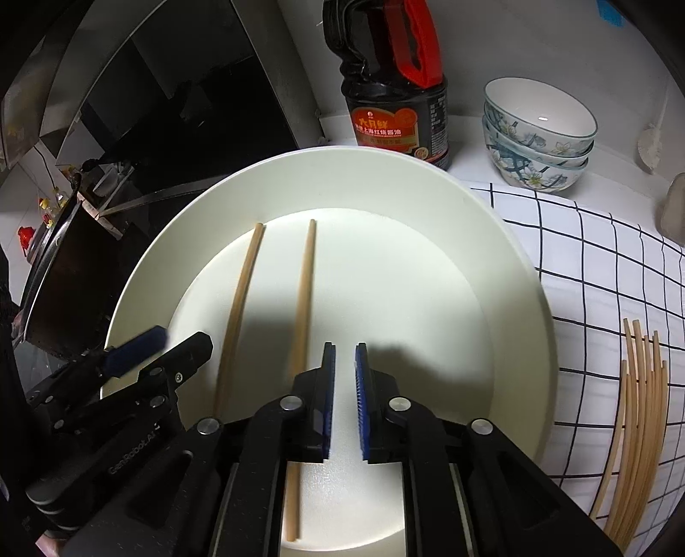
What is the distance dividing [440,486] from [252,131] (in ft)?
1.153

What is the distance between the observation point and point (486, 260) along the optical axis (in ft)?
0.426

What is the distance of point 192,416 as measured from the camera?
162 mm

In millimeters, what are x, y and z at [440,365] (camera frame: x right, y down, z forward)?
(57, 43, 144)

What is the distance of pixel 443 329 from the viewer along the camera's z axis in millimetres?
153

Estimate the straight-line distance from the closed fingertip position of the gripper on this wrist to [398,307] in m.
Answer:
0.058

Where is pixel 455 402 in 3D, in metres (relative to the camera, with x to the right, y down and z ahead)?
(0.064, 0.063, 0.132)

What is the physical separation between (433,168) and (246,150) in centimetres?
26.4

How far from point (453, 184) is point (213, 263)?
0.211 m

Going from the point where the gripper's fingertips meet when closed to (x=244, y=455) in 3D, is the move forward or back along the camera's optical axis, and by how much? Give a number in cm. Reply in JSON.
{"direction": "back", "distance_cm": 7.7}

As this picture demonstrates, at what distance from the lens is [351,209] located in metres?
0.206

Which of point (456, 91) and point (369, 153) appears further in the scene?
point (456, 91)

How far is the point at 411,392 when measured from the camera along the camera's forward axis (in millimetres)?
143

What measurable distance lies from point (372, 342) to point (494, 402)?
0.084 m

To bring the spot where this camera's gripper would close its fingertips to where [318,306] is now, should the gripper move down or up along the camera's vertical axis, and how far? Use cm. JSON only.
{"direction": "up", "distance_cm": 2.7}

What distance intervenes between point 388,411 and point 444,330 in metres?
0.094

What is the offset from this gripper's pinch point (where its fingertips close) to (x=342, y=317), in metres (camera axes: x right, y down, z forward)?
(-0.002, -0.020, 0.045)

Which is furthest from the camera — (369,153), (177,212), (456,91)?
(177,212)

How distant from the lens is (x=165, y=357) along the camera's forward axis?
0.109 metres

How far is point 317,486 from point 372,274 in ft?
0.478

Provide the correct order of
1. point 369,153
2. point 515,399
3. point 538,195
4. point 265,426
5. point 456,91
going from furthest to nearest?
point 456,91 > point 538,195 > point 369,153 > point 515,399 > point 265,426

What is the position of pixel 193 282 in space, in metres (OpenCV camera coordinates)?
(-0.145, -0.010, 0.224)

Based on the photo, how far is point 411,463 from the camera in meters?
0.052

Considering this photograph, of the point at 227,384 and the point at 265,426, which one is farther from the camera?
the point at 227,384

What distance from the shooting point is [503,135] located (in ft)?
0.549

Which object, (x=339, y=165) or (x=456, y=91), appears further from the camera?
(x=456, y=91)

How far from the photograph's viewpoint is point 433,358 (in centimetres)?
14.7
